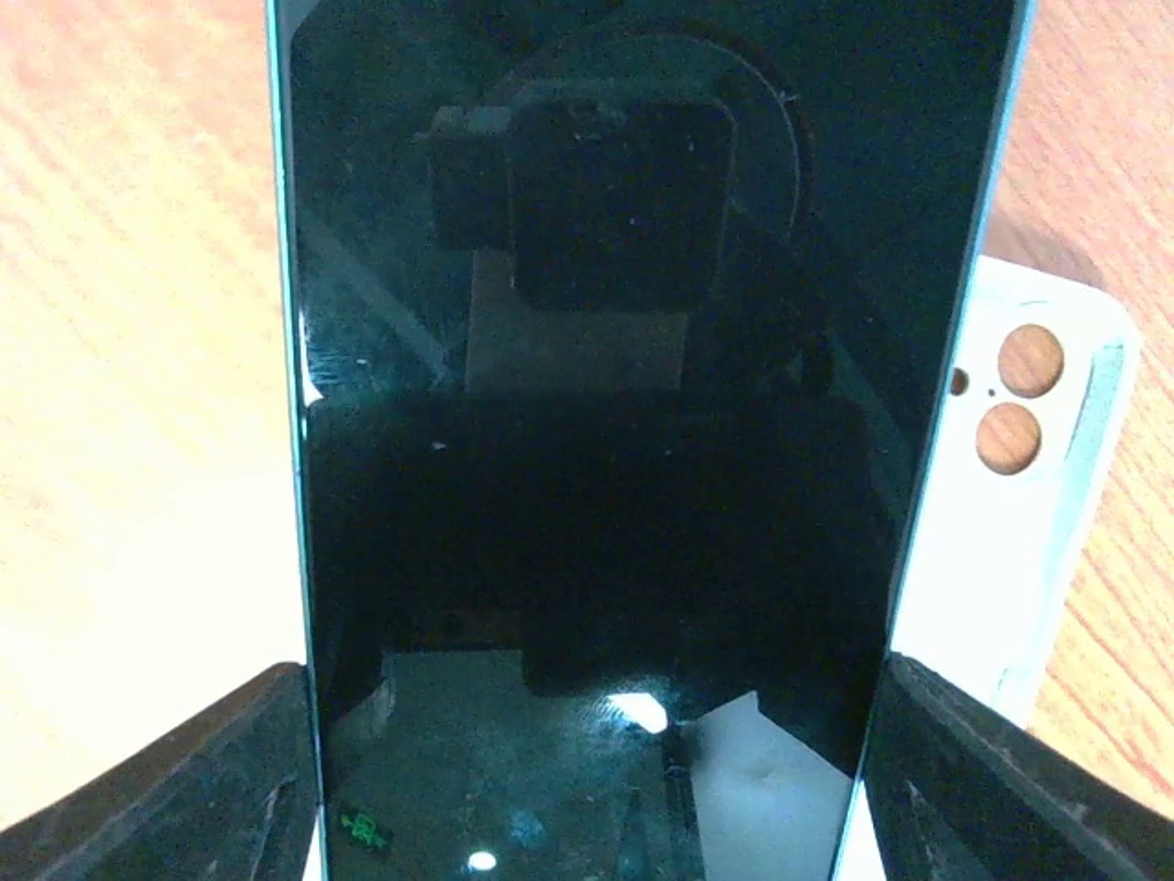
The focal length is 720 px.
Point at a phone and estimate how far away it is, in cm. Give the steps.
Location: (630, 261)
Edge pixels: (298, 440), (929, 440)
Size in the image = 929 - 298 = 631 px
True size ~ 7.0 cm
Depth = focal length * true size / size in the image = 720 * 7.0 / 631 = 8.0 cm
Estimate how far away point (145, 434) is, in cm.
15.2
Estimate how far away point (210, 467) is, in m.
0.153
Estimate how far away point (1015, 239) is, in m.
0.156
